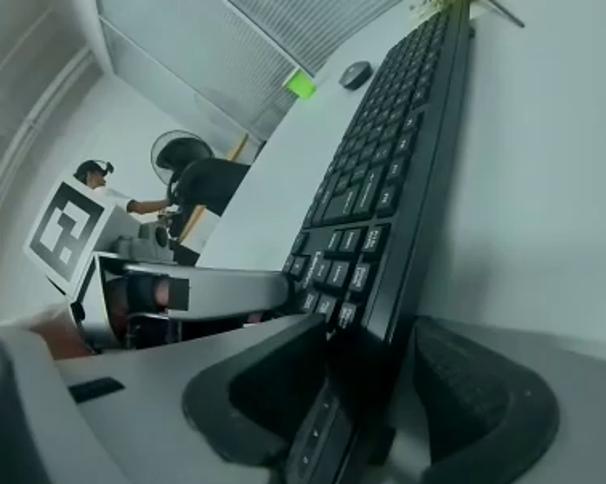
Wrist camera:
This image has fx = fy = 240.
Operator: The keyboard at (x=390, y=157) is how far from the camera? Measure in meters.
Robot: Approx. 0.123 meters.
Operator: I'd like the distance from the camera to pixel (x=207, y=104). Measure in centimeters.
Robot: Approx. 184.0 centimeters.
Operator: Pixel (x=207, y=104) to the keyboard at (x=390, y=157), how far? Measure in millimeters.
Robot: Approx. 2198 millimeters.
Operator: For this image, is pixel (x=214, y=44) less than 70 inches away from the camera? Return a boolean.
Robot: True
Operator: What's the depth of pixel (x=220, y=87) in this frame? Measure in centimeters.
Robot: Approx. 151.7 centimeters.
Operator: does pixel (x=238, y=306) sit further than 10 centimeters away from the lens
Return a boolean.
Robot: True
